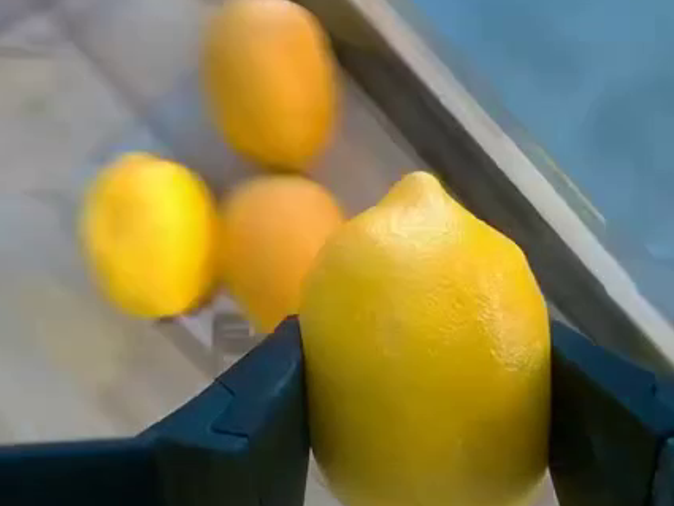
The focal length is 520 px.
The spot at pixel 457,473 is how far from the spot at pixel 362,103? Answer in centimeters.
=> 22.2 centimeters
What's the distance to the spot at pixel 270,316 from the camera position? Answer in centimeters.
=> 21.5 centimeters
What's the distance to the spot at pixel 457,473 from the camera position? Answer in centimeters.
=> 8.2 centimeters
